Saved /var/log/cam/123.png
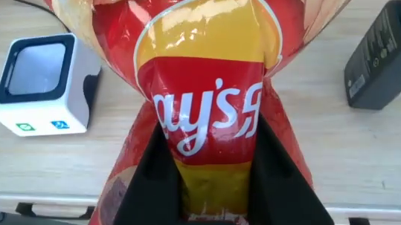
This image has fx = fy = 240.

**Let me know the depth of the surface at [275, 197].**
0.07 m.

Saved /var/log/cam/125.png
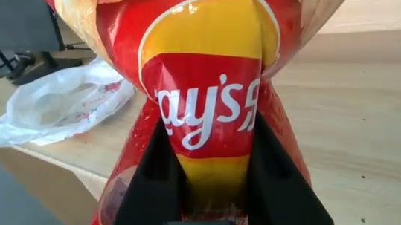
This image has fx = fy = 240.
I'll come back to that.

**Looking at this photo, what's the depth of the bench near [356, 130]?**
0.34 m.

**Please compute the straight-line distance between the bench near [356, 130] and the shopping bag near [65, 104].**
0.61 m.

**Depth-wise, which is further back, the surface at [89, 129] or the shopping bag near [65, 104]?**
The shopping bag near [65, 104].

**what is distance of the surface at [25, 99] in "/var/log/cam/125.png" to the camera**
0.53 m.

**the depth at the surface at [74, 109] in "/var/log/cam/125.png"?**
0.58 m.

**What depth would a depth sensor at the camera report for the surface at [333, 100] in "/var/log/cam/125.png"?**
0.40 m.

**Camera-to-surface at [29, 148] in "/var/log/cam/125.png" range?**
0.49 m.

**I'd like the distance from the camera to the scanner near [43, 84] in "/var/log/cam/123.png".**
0.27 m.

